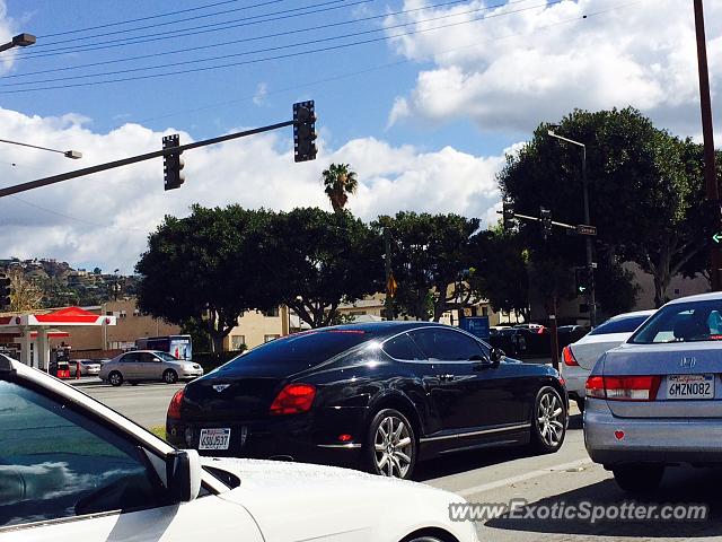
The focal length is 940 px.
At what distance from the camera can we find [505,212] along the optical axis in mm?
33062

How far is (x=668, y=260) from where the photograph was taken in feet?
168

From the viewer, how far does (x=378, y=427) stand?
26.0 feet

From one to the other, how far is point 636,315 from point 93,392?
25.6 m

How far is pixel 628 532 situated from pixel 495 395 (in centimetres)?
314

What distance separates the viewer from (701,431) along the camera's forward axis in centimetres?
629

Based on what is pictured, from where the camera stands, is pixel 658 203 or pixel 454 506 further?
pixel 658 203

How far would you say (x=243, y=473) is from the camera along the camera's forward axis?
11.5 feet

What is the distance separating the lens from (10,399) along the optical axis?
2850 mm

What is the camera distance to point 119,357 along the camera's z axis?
135 feet

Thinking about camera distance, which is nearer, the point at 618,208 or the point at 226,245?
the point at 618,208

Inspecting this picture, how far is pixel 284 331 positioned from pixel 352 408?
232ft

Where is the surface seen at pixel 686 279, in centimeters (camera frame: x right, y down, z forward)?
(2374, 62, 6888)

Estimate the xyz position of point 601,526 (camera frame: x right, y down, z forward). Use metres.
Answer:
(1.65, 1.75, 6.46)

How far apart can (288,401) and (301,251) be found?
166ft

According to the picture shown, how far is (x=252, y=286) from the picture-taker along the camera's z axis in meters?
57.2

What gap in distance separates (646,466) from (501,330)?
48889 millimetres

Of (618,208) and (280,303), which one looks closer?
(618,208)

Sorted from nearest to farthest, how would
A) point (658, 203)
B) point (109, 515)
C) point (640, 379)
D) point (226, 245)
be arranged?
1. point (109, 515)
2. point (640, 379)
3. point (658, 203)
4. point (226, 245)

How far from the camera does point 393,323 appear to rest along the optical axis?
30.0 feet

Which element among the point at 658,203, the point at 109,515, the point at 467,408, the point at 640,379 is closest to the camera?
the point at 109,515

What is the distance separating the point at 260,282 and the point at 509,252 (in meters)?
15.1

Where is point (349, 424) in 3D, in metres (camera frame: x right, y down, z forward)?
(-0.10, 1.25, 7.71)
